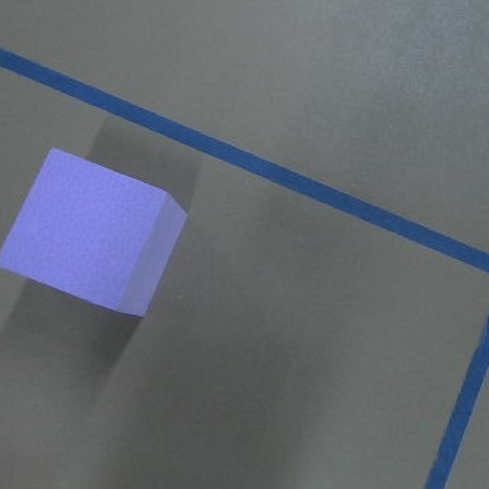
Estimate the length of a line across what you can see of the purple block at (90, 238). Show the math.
Physical size ≈ 6.0 cm
Edge pixels: (69, 292), (117, 173)
Size in the image = √((117 - 69)² + (292 - 173)²) = 128 px
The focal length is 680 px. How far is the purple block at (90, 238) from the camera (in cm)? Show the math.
Distance = focal length · physical size / size in the image = 680 · 6.0 / 128 = 31.9 cm
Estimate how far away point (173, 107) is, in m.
0.40
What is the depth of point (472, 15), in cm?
41.9
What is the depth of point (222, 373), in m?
0.37
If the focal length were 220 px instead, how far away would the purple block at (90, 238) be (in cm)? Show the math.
Distance = focal length · physical size / size in the image = 220 · 6.0 / 128 = 10.3 cm
